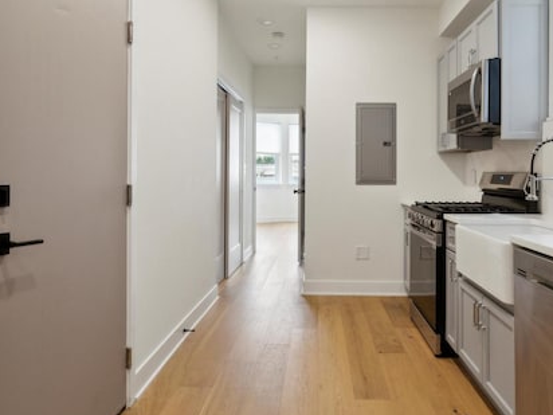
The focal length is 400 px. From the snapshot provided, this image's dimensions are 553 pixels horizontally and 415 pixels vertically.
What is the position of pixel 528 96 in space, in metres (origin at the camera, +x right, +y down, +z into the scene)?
(1.67, -0.74, 2.41)

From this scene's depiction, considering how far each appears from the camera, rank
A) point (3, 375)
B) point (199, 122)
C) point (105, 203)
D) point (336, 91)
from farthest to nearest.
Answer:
point (336, 91), point (199, 122), point (105, 203), point (3, 375)

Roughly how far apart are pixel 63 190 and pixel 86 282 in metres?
0.42

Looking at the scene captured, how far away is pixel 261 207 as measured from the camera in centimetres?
1032

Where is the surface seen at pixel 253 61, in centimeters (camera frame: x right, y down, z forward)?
(-32, -212, 566)

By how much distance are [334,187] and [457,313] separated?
188 cm

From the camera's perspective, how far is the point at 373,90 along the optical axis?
379 centimetres

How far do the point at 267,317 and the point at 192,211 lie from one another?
3.53ft

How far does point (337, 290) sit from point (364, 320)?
0.75 metres

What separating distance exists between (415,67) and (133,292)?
10.5ft

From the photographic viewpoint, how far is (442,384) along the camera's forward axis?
2.22 m

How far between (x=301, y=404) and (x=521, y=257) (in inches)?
51.1

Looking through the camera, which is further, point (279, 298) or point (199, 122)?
point (279, 298)

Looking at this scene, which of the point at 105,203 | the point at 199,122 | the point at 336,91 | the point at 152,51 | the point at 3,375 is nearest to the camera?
the point at 3,375

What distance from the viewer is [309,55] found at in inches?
150

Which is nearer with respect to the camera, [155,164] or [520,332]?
[520,332]

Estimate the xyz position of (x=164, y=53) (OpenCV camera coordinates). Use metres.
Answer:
(-0.68, -0.96, 2.48)

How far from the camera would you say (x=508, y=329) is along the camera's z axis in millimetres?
1668

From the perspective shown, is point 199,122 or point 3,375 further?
point 199,122

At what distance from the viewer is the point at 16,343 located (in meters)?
1.39

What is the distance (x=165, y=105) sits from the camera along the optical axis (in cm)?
253

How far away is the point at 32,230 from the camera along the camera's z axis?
144 cm

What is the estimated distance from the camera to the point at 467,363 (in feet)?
7.09
